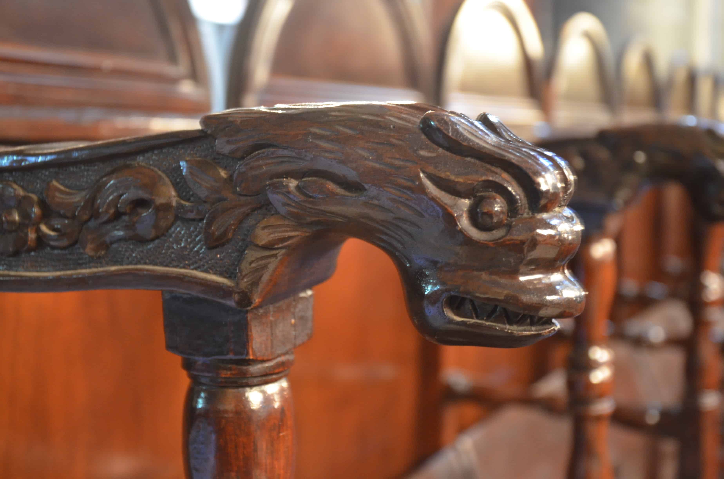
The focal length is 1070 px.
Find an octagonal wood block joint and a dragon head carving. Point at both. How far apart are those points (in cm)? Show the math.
Octagonal wood block joint: at (234, 327), depth ≈ 42.5 cm
Dragon head carving: at (402, 208), depth ≈ 38.8 cm
Difference across the image ≈ 8.0 cm
Depth difference = 42.5 - 38.8 = 3.7 cm
Total distance = sqrt(difference across the image^2 + depth difference^2) = sqrt(8.0^2 + 3.7^2) = 8.8 cm
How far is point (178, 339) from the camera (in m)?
0.438
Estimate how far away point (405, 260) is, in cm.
39.8
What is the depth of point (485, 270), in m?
0.386
